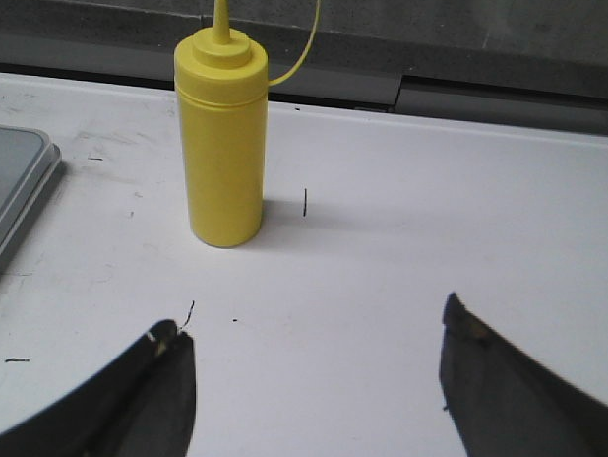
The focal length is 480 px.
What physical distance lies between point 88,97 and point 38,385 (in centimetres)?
33.9

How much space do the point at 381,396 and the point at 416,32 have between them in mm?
390

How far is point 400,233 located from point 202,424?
0.241m

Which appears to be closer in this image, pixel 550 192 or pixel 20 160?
pixel 20 160

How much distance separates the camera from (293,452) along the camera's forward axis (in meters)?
0.315

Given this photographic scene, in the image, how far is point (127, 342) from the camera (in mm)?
355

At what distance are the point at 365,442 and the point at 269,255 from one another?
0.553ft

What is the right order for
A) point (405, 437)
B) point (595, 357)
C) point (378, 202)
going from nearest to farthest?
1. point (405, 437)
2. point (595, 357)
3. point (378, 202)

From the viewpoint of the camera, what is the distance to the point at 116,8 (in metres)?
0.493

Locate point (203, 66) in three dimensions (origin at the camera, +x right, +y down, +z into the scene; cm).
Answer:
(-6.3, -10.2, 30.4)

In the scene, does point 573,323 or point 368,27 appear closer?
point 573,323

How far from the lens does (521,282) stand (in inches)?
16.98

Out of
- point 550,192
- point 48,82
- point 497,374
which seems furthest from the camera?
point 48,82

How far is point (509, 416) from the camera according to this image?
0.081 meters

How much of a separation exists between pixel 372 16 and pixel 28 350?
1.544 feet

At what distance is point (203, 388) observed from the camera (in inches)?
13.28

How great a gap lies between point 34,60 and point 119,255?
30.5 cm

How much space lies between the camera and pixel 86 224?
423 millimetres

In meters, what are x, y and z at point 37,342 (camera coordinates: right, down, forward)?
(-0.188, 0.080, 0.347)

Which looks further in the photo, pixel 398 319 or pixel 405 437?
pixel 398 319

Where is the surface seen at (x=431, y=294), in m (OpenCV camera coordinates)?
(0.108, 0.056, 0.412)

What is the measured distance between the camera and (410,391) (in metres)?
0.351

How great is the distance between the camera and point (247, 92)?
1.022 feet
